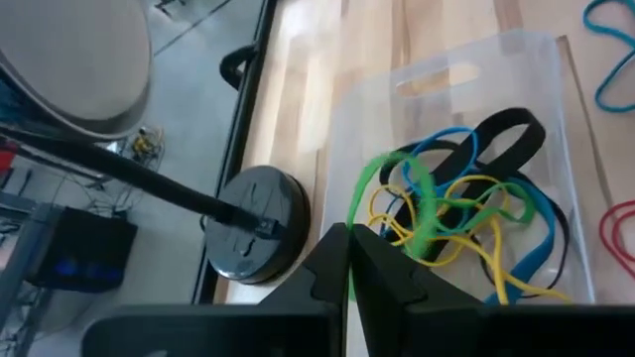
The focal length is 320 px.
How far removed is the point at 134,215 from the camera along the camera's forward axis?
2518 millimetres

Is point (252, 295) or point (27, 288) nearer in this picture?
point (252, 295)

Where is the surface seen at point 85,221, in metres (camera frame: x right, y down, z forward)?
(-1.556, 0.265, 2.111)

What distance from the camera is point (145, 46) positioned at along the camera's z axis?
180 millimetres

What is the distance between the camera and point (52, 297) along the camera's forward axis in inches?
108.74

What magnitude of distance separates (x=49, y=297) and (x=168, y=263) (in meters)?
1.59

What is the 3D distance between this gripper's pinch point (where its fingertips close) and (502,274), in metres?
0.12

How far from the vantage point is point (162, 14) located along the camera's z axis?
4021mm

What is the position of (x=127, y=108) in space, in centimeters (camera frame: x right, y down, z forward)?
(-10.1, -3.8, 16.7)

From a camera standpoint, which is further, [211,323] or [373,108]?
[373,108]

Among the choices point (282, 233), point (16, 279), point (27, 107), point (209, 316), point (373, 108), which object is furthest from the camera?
point (16, 279)

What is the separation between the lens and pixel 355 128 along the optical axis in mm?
336

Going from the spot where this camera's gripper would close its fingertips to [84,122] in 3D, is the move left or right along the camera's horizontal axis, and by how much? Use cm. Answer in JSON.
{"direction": "left", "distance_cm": 11.5}

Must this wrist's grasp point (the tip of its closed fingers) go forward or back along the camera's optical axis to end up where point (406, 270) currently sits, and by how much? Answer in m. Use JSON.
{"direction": "back", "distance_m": 0.038}

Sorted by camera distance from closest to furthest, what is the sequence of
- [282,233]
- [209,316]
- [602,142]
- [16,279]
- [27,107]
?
[209,316] < [27,107] < [602,142] < [282,233] < [16,279]

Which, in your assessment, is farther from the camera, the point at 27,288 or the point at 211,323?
the point at 27,288

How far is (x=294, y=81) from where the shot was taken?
1.414ft

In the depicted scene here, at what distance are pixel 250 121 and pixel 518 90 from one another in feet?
1.07

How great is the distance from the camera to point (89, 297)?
2.44 meters

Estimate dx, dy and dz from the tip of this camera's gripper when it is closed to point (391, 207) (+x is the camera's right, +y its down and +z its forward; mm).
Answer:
(45, 1, 142)

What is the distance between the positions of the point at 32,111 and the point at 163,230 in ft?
7.56

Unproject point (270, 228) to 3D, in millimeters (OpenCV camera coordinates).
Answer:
(-48, 45, 309)

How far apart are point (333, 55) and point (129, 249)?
246.2 cm

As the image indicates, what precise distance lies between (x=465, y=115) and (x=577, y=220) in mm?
114

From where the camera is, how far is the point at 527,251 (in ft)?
0.67

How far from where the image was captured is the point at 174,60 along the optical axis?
3256 millimetres

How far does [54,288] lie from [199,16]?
276.3 centimetres
